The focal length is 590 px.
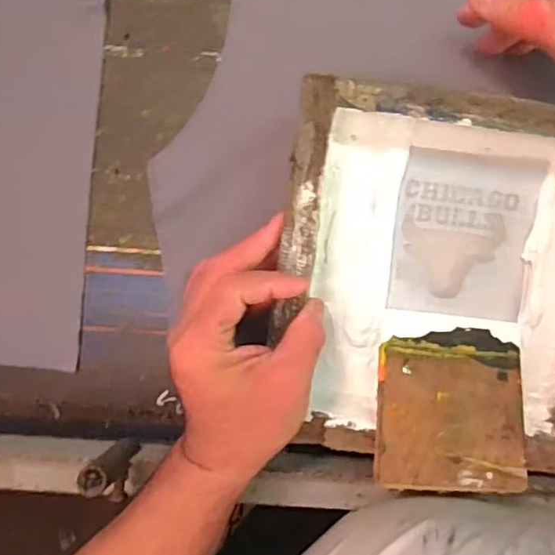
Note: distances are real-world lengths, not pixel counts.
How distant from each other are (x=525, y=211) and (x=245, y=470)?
258mm

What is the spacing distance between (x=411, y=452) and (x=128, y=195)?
0.289 m

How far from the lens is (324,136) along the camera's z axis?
36.4 centimetres

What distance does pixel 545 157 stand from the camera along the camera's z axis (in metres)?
0.384

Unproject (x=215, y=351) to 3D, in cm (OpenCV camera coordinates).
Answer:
(-3.4, 4.2, 35.7)

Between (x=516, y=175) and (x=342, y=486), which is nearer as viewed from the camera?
(x=516, y=175)

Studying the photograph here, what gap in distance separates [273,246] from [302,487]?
20.1cm

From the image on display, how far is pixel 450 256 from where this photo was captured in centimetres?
42.0

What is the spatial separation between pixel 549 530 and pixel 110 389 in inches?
13.39

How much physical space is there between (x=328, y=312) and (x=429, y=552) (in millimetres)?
170

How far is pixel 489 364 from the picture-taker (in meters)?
0.415

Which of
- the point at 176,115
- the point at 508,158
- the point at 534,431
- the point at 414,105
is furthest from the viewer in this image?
the point at 176,115

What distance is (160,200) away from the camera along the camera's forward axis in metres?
0.465

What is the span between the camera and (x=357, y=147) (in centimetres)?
40.3

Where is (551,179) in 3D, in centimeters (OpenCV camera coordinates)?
(19.3, -7.0, 38.9)

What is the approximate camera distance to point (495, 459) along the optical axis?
15.70 inches

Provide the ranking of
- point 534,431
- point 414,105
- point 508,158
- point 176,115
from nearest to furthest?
point 414,105
point 508,158
point 534,431
point 176,115

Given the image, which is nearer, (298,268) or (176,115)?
(298,268)

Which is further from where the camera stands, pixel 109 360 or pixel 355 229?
pixel 109 360

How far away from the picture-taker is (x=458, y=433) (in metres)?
0.405

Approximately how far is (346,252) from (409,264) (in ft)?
0.157

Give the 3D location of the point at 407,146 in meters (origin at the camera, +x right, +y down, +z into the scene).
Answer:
(0.091, -0.092, 0.394)

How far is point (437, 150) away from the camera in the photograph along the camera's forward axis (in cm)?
39.4
